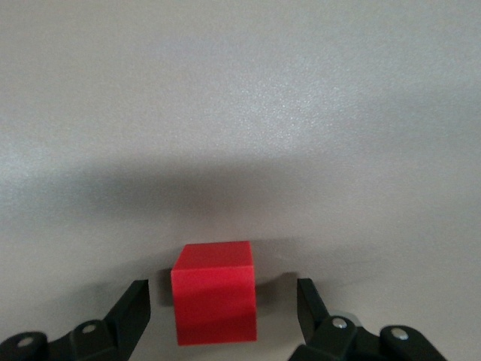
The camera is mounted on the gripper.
Compared to 3 inches, is the matte red cube wider?
no
Estimate depth: the matte red cube. No need to be exact. Reply in plain English.
About 5 inches from the camera.
